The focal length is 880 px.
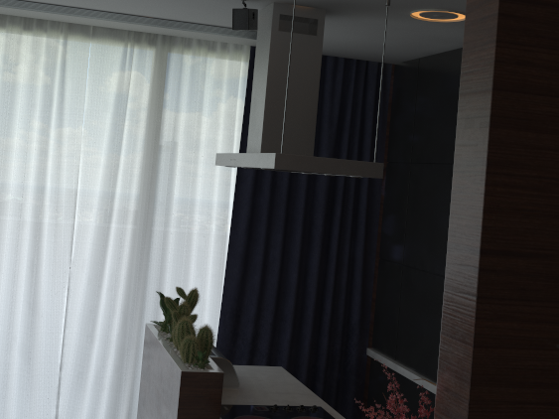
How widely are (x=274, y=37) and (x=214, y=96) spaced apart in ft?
4.86

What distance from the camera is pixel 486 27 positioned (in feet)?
4.61

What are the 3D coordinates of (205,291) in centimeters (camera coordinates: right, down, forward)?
(-45, 49, 537)

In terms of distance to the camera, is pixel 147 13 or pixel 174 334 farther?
pixel 147 13

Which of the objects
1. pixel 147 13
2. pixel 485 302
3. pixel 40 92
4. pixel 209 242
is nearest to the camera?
pixel 485 302

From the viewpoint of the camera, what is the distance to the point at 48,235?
5111 mm

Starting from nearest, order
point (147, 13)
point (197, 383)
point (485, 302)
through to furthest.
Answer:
point (485, 302), point (197, 383), point (147, 13)

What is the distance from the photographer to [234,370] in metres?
4.21

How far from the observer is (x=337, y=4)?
12.5 ft

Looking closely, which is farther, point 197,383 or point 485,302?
point 197,383

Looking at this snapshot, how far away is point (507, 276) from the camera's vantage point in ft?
4.59

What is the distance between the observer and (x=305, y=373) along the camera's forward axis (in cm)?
548

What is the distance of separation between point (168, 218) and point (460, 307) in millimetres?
3977

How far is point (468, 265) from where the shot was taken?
55.8 inches

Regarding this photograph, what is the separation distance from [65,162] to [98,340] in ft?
3.51

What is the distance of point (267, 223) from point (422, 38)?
154 centimetres

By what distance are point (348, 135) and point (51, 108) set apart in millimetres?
1817

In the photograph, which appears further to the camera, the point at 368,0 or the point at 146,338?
the point at 146,338

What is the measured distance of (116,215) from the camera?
523 cm

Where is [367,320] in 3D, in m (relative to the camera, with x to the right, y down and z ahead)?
(0.56, 0.69, 5.65)

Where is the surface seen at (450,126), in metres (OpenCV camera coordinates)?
(0.92, -0.45, 4.76)

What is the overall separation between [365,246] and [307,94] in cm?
187

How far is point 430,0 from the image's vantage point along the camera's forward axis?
359cm
